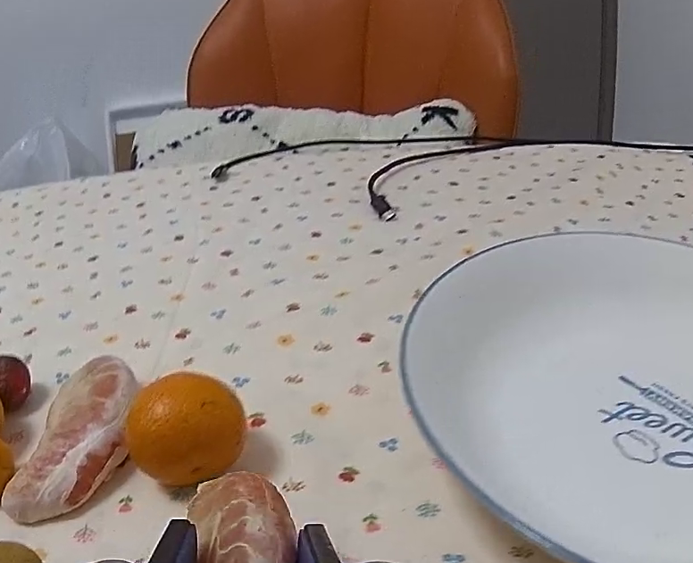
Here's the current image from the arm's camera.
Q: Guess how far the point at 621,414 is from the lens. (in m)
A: That's 0.246 meters.
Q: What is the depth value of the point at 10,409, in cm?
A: I'd estimate 26.4 centimeters.
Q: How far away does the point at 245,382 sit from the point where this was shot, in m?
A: 0.280 meters from the camera.
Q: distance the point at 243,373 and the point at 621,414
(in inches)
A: Around 6.3 inches, point to point.
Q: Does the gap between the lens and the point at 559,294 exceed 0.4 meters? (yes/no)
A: No.
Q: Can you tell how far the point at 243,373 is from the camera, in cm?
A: That's 28.7 centimeters.
